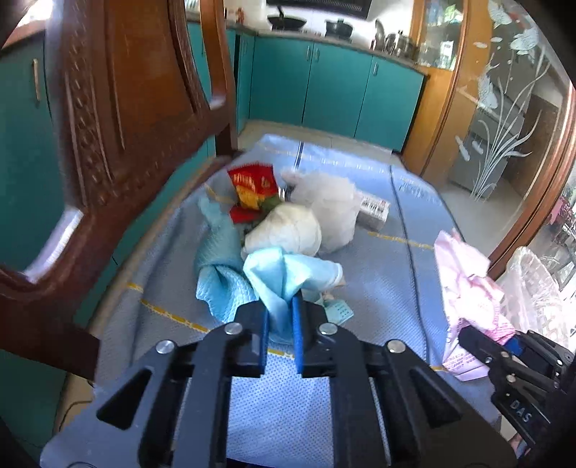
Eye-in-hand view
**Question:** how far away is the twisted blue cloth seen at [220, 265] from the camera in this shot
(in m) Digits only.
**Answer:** 0.173

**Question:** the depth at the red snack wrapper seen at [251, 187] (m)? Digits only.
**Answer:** 0.251

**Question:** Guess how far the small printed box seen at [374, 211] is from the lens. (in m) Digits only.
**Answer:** 0.247

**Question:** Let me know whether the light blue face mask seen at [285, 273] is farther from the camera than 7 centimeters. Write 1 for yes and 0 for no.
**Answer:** 1

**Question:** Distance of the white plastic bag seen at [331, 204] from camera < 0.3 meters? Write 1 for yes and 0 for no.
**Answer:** 1

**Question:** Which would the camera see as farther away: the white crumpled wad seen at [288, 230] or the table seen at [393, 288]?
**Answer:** table

